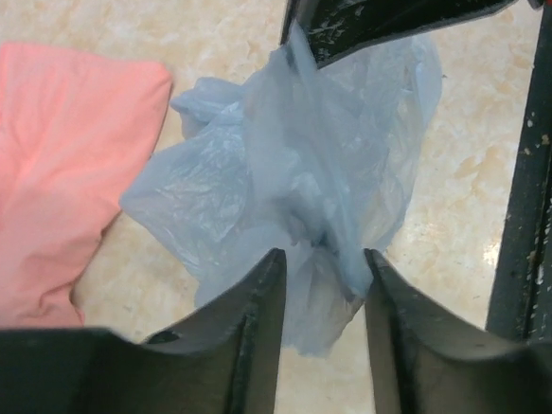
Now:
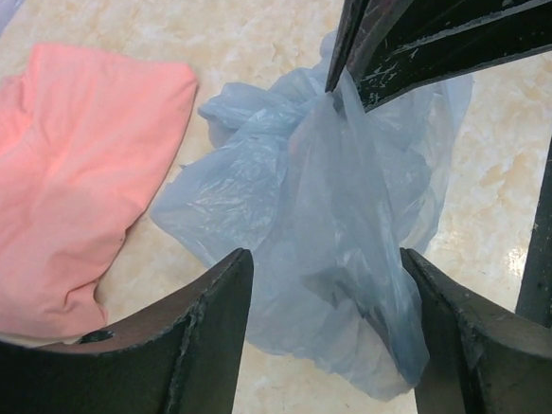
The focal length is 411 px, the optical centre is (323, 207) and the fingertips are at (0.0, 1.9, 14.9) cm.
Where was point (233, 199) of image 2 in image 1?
[202, 186]
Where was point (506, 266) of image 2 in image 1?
[480, 256]
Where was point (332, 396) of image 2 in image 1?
[313, 389]
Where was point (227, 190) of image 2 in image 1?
[196, 177]
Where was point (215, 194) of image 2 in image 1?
[184, 181]
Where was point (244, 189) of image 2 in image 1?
[213, 177]
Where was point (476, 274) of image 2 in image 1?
[452, 264]
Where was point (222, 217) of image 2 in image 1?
[191, 204]
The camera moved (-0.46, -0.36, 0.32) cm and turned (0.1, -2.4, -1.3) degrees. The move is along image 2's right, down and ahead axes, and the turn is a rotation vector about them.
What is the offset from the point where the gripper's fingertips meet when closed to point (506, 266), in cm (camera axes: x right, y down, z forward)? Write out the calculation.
Same point in image 1: (480, 256)
Lens distortion: small
Corrected for the turn = (480, 256) rotated by (-0.1, 2.4, 1.3) degrees = (499, 261)
Shift in x = 499 - 506 = -7 px, too small to triangulate
Depth by eye ≈ 35.0 cm
Right of the camera = (x - centre x) * depth / focal length = (506 - 323) * 35.0 / 411 = 15.6 cm
Down from the camera = (y - centre y) * depth / focal length = (266 - 207) * 35.0 / 411 = 5.0 cm
Offset = (right, down, depth) - fingertips = (15.6, 5.0, 35.0) - (0.0, 1.9, 14.9) = (15.6, 3.1, 20.1) cm
Is that point where the fingertips would close? no
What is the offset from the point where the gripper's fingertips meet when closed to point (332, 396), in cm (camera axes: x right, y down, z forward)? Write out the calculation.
Same point in image 1: (313, 389)
Lens distortion: small
Corrected for the turn = (313, 389) rotated by (-0.1, 2.4, 1.3) degrees = (326, 390)
Shift in x = 326 - 332 = -6 px, too small to triangulate
Depth by eye ≈ 33.5 cm
Right of the camera = (x - centre x) * depth / focal length = (332 - 323) * 33.5 / 411 = 0.7 cm
Down from the camera = (y - centre y) * depth / focal length = (396 - 207) * 33.5 / 411 = 15.4 cm
Offset = (right, down, depth) - fingertips = (0.7, 15.4, 33.5) - (0.0, 1.9, 14.9) = (0.7, 13.5, 18.6) cm
Is that point where the fingertips would close? no
